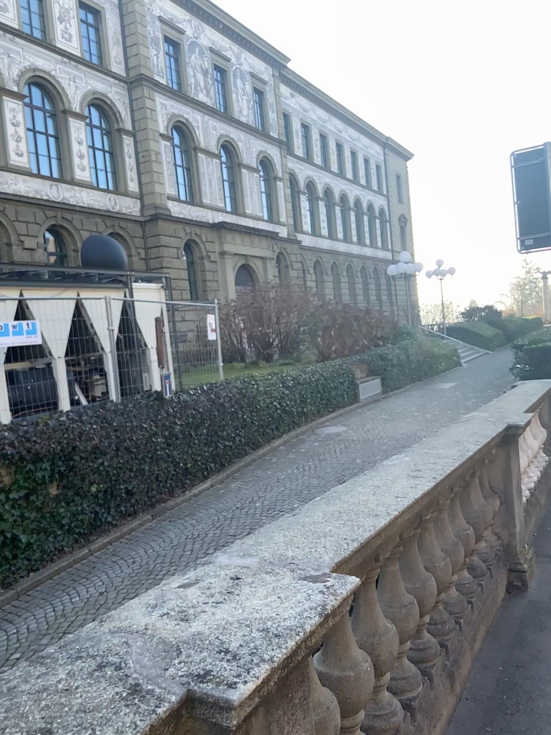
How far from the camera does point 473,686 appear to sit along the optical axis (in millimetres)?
2795

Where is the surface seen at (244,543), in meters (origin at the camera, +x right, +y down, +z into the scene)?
(-0.08, 0.48, 1.63)

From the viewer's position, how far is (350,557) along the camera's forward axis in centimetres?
176

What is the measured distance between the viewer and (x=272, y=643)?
3.53 ft

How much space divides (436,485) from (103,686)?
1.53 metres

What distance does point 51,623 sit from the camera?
48.5 inches

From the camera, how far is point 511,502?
12.7ft

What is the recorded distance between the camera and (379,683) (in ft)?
6.88

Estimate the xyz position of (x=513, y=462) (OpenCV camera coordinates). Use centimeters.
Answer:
(152, 65, 391)

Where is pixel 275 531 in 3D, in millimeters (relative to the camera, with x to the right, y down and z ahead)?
(3, 470, 1684)

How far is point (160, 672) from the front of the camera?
3.29 feet

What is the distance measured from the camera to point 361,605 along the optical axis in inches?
80.5

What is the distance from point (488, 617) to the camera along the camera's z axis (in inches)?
129

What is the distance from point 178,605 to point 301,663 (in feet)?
1.00
